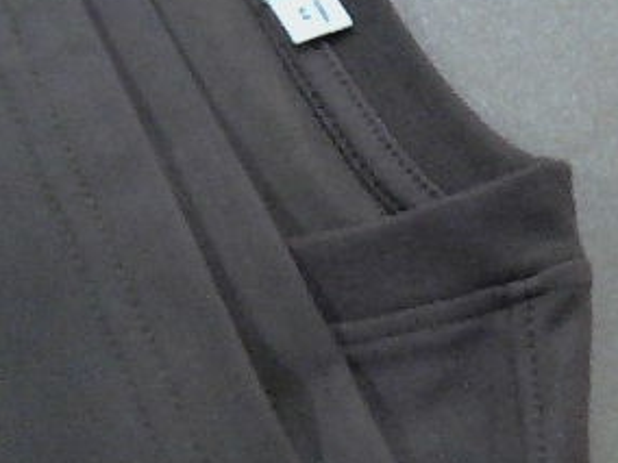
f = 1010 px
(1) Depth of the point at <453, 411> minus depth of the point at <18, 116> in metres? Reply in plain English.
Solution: Close to -0.029 m.
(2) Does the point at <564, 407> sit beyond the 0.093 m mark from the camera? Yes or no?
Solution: Yes
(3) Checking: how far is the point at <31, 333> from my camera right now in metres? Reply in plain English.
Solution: Depth: 0.183 m.
